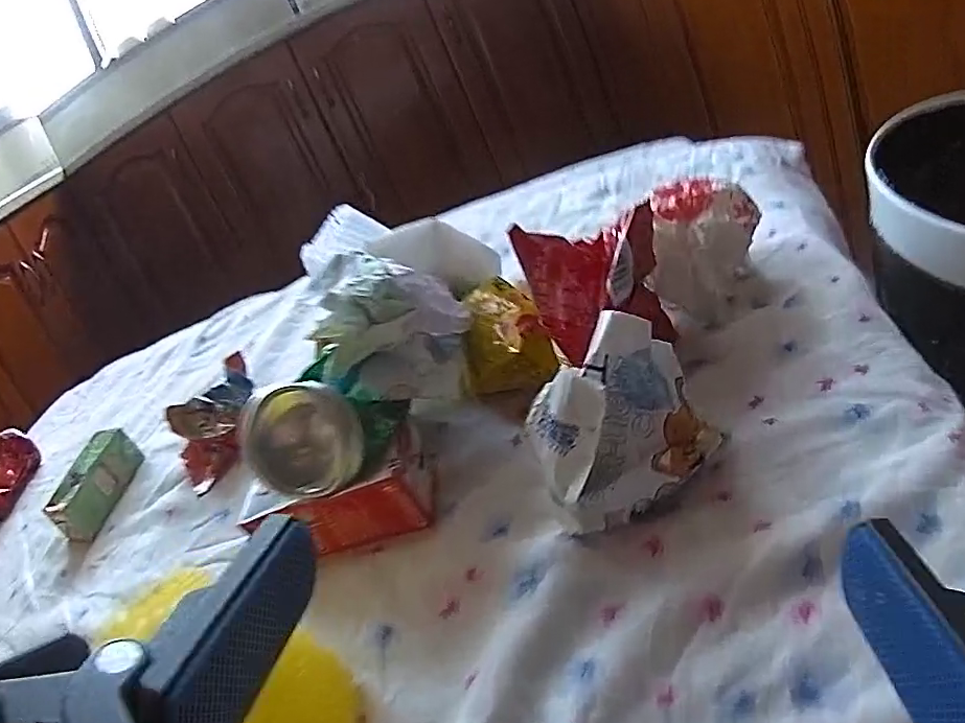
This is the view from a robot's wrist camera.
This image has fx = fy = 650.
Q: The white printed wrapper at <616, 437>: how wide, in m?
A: 0.054 meters wide.
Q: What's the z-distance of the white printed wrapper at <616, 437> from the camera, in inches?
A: Roughly 7.8 inches.
